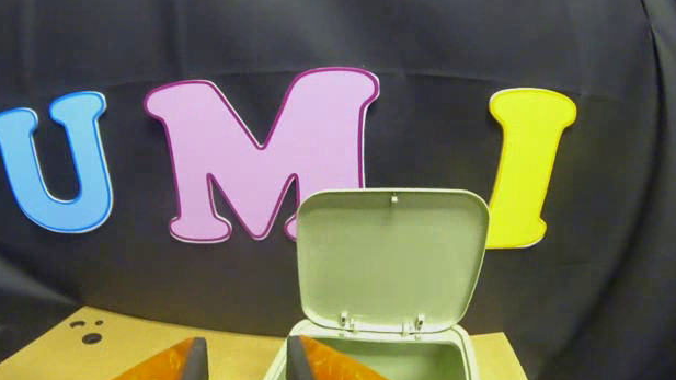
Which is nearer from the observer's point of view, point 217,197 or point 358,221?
point 358,221

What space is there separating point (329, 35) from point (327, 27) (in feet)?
0.04

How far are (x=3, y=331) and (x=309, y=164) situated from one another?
1002 mm

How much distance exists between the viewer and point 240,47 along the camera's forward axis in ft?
1.46

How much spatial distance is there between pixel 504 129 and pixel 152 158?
1.774 feet

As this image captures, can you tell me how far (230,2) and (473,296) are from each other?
685 mm

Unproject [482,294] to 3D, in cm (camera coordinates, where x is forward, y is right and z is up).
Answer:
(61.3, 28.7, -21.4)

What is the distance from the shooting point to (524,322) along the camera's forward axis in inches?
25.90

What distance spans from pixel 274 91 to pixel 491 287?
53.7cm

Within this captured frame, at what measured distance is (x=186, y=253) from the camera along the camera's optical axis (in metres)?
0.59

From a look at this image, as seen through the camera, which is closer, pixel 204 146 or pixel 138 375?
pixel 138 375

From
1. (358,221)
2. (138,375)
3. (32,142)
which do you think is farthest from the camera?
(32,142)

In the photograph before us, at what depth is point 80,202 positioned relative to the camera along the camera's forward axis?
528 millimetres

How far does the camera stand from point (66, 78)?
441mm

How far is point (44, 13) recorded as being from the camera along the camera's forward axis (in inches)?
15.36

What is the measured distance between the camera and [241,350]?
663 mm

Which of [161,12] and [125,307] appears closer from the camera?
[161,12]

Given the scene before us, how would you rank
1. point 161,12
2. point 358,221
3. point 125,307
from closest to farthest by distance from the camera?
1. point 358,221
2. point 161,12
3. point 125,307

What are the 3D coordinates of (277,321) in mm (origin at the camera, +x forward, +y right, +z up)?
(682, -111, -308)

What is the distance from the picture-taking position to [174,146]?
494 millimetres

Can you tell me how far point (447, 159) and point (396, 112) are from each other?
4.18 inches

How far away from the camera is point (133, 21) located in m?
0.42

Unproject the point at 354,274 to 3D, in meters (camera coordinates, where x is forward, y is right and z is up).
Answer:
(0.358, 0.020, -0.097)
